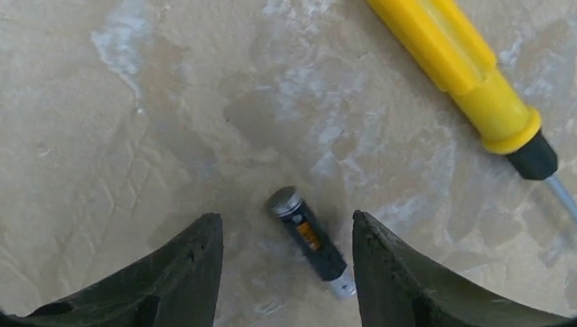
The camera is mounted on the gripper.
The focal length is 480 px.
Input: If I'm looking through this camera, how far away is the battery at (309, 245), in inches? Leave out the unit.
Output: 6.0
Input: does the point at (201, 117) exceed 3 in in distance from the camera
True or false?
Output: true
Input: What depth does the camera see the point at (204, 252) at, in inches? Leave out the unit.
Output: 4.3
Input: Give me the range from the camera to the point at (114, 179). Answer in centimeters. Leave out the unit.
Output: 14.4
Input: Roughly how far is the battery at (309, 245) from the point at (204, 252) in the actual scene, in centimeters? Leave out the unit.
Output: 5.1
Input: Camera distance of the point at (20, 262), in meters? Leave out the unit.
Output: 0.147
